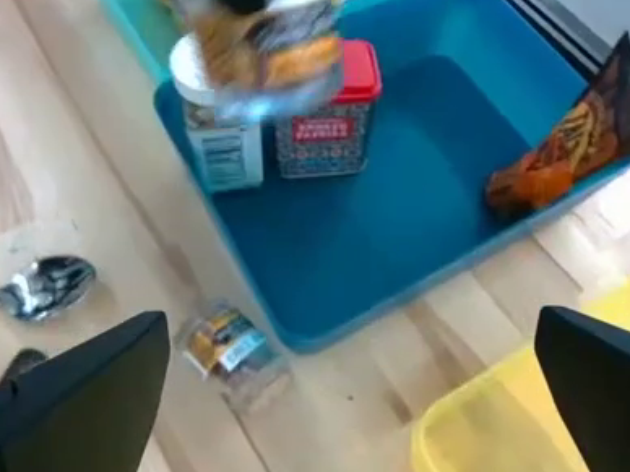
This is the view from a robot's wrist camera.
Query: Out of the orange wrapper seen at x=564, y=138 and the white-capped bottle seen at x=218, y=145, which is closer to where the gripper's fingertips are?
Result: the white-capped bottle
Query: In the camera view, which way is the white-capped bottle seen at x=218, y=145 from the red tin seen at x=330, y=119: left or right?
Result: left
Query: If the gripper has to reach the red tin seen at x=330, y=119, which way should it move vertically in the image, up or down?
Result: up
